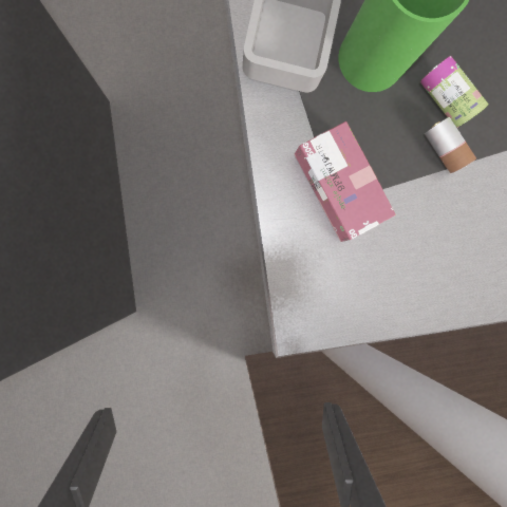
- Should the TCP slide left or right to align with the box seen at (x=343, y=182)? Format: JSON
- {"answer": "right"}
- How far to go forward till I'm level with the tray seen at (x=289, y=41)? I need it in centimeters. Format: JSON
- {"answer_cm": 34.1}
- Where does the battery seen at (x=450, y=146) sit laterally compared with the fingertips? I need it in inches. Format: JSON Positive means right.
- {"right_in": 8.4}
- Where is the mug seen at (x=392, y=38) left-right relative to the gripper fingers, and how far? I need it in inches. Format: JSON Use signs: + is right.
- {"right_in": 5.2}
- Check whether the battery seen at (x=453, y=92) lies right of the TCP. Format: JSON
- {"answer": true}
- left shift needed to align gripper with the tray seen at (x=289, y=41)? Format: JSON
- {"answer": false}
